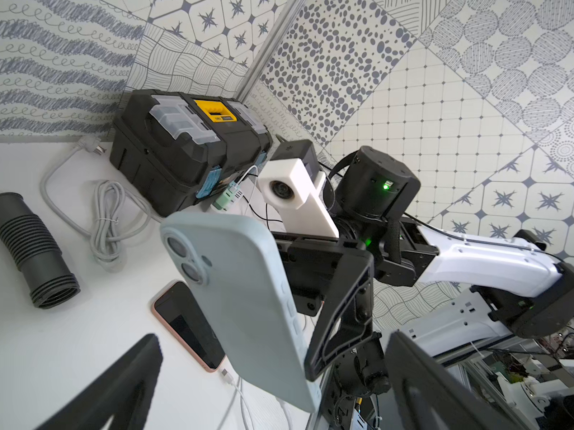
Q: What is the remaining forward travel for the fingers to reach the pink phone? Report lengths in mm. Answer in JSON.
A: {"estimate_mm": 236}
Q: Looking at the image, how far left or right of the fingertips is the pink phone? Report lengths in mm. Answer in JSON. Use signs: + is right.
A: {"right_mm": -168}
